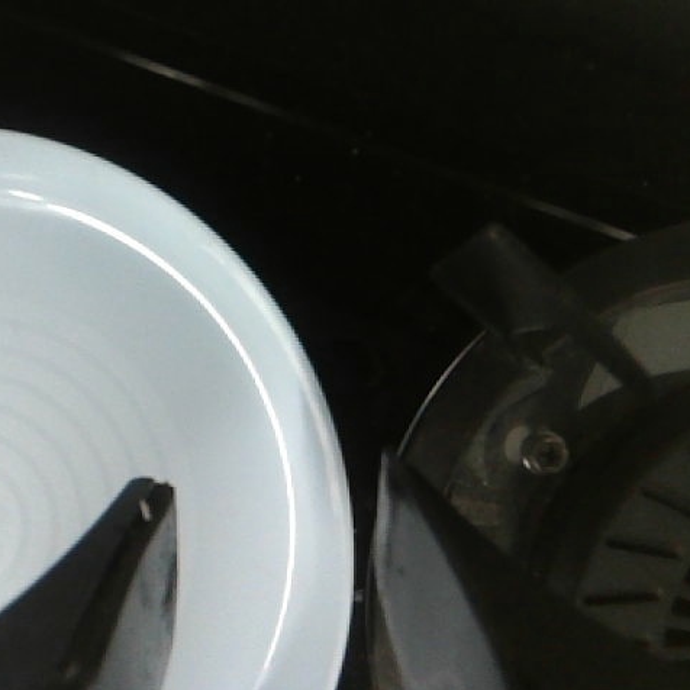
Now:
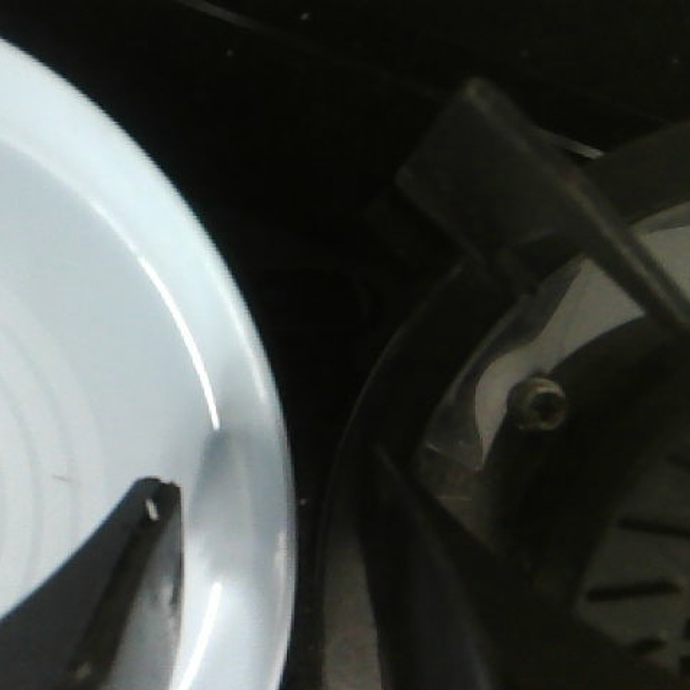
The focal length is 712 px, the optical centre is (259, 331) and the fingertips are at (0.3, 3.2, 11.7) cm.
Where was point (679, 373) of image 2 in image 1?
[651, 427]
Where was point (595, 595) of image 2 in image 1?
[591, 600]
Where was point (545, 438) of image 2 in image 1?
[553, 480]
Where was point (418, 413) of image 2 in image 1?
[449, 458]
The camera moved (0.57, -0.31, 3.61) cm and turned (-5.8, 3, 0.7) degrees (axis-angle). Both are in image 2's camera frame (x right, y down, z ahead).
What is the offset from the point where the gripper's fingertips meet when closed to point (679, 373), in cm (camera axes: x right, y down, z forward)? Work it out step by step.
Match in image 1: (651, 427)
Lens distortion: small
Corrected for the turn = (651, 427) rotated by (5.8, -3, -0.7) degrees = (602, 348)
Disparity in x = 602 - 679 = -77 px
Pixels from centre = 602 - 259 = 343 px
Depth = (focal length * move right - pixels from centre * move ahead) / disparity = (712 * 0.57 - 343 * 3.61) / (-77) = (405.84 - 1238.23) / (-77) = -832.39 / (-77) = 10.8 cm
Right of the camera = (x - centre x) * depth / focal length = (679 - 259) * 10.8 / 712 = 6.4 cm
Down from the camera = (y - centre y) * depth / focal length = (373 - 331) * 10.8 / 712 = 0.6 cm
From the fingertips = (right, down, depth) - fingertips = (6.4, 0.6, 10.8) - (0.3, 3.2, 11.7) = (6.1, -2.6, -0.9) cm
Between the fingers? no
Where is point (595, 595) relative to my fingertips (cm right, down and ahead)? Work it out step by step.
Match in image 1: (591, 600)
Lens distortion: small
Corrected for the turn = (591, 600) rotated by (5.8, -3, -0.7) degrees = (540, 512)
Disparity in y = 512 - 595 = -83 px
Pixels from centre = 512 - 331 = 181 px
Depth = (focal length * move down - pixels from centre * move ahead) / disparity = (712 * (-0.31) - 181 * 3.61) / (-83) = (-220.72 - 653.41) / (-83) = -874.13 / (-83) = 10.5 cm
Right of the camera = (x - centre x) * depth / focal length = (595 - 259) * 10.5 / 712 = 5.0 cm
Down from the camera = (y - centre y) * depth / focal length = (595 - 331) * 10.5 / 712 = 3.9 cm
From the fingertips = (right, down, depth) - fingertips = (5.0, 3.9, 10.5) - (0.3, 3.2, 11.7) = (4.7, 0.7, -1.2) cm
Between the fingers? maybe
